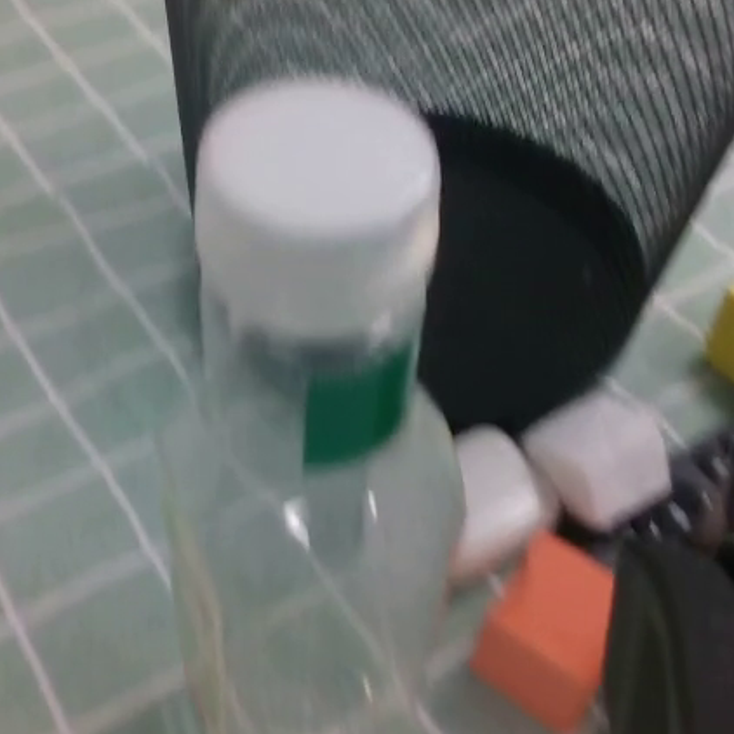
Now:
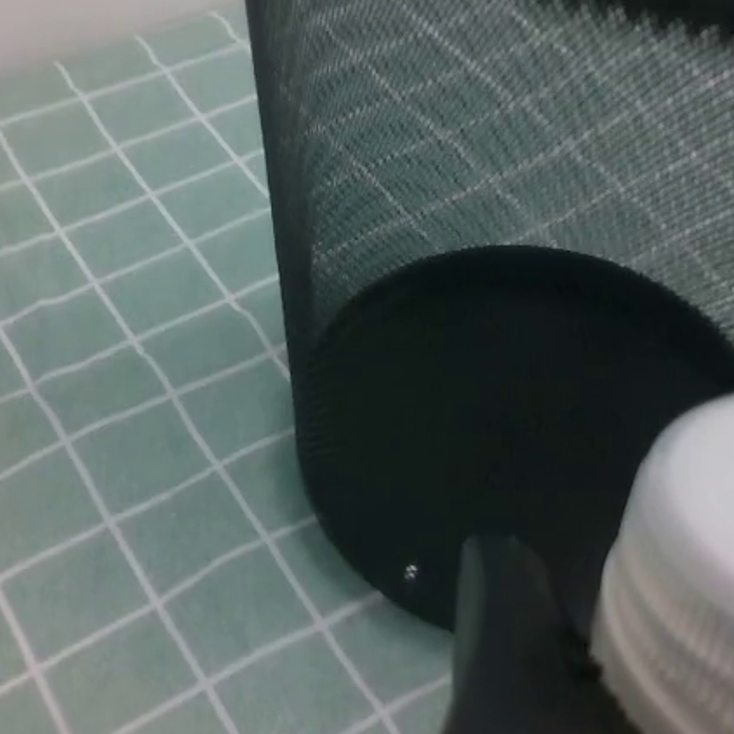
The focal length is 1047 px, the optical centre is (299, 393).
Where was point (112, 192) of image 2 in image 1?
[27, 56]
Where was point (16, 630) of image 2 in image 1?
out of view
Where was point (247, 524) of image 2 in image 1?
[146, 332]
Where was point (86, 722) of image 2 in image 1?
out of view
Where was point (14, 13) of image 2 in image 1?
out of view
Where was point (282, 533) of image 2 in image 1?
[180, 341]
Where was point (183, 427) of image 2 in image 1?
[89, 253]
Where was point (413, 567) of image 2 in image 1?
hidden
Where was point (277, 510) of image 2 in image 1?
[177, 323]
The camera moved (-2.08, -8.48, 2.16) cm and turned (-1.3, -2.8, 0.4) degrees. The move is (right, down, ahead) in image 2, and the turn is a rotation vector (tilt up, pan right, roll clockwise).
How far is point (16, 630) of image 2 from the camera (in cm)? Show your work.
In image 1: out of view, so can't triangulate
Estimated depth: about 38.4 cm
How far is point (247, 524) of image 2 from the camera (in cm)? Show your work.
In image 1: (146, 332)
Lens distortion: small
With the camera's turn undone = (146, 332) rotated by (1.3, 2.8, -0.4) degrees = (197, 309)
Disparity in y = 309 - 524 = -215 px
Pixels from centre = 309 - 393 = -84 px
Depth = (focal length * move down - pixels from centre * move ahead) / disparity = (1047 * (-8.48) - (-84) * 2.16) / (-215) = (-8878.56 - (-181.44)) / (-215) = -8697.12 / (-215) = 40.5 cm
